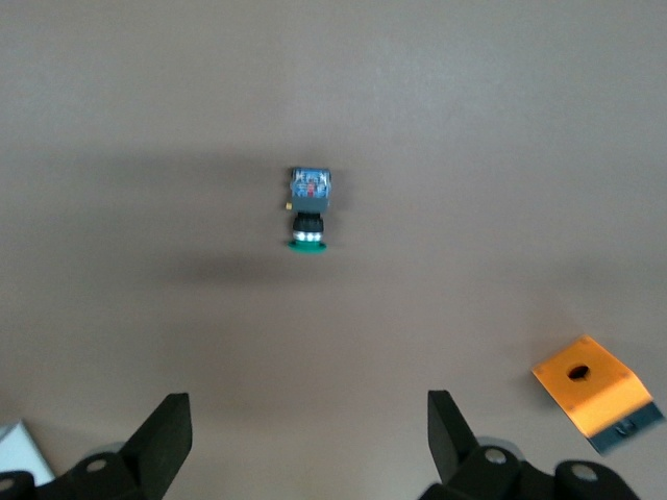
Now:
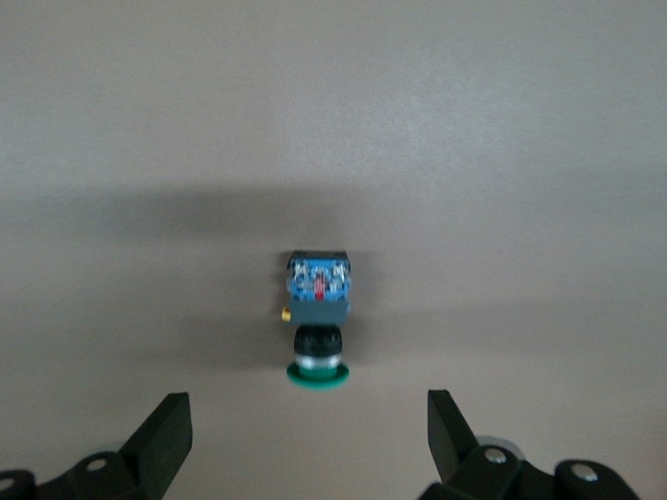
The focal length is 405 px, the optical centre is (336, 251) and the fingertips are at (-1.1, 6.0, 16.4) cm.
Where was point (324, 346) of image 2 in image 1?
[312, 225]
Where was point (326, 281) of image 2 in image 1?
[315, 185]
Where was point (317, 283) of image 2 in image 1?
[309, 185]
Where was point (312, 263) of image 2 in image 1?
[306, 172]
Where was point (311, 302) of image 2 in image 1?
[305, 197]
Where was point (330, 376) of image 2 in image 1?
[315, 246]
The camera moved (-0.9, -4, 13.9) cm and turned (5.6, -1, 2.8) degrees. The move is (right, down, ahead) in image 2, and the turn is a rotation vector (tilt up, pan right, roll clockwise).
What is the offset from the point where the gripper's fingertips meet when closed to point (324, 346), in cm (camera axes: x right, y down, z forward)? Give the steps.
Match in image 1: (312, 225)
Lens distortion: small
Without the rotation = (312, 225) rotated by (-5.6, 1, -2.8) degrees = (319, 266)
Shift in y = 266 - 346 = -80 px
Pixels from centre = 266 - 251 = 15 px
Depth = (focal length · move down - pixels from centre · move ahead) / shift = (405 · (-4) - 15 · 13.9) / (-80) = (-1620 - 208.5) / (-80) = -1828.5 / (-80) = 22.9 cm
Right of the camera = (x - centre x) · depth / focal length = (324 - 336) · 22.9 / 405 = -0.7 cm
Down from the camera = (y - centre y) · depth / focal length = (346 - 251) · 22.9 / 405 = 5.4 cm
From the fingertips = (right, down, depth) - fingertips = (-0.7, 5.4, 22.9) - (-1.1, 6.0, 16.4) = (0.4, -0.6, 6.5) cm
If I closed now, would that point be between the fingertips? no
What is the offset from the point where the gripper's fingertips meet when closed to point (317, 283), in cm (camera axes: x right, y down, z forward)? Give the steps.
Match in image 1: (309, 185)
Lens distortion: small
Without the rotation = (309, 185) rotated by (-5.6, 1, -2.8) degrees = (314, 226)
Shift in y = 226 - 283 = -57 px
Pixels from centre = 226 - 251 = -25 px
Depth = (focal length · move down - pixels from centre · move ahead) / shift = (405 · (-4) - (-25) · 13.9) / (-57) = (-1620 - (-347.5)) / (-57) = -1272.5 / (-57) = 22.3 cm
Right of the camera = (x - centre x) · depth / focal length = (317 - 336) · 22.3 / 405 = -1.0 cm
Down from the camera = (y - centre y) · depth / focal length = (283 - 251) · 22.3 / 405 = 1.8 cm
From the fingertips = (right, down, depth) - fingertips = (-1.0, 1.8, 22.3) - (-1.1, 6.0, 16.4) = (0.1, -4.2, 5.9) cm
If I closed now, would that point be between the fingertips? no
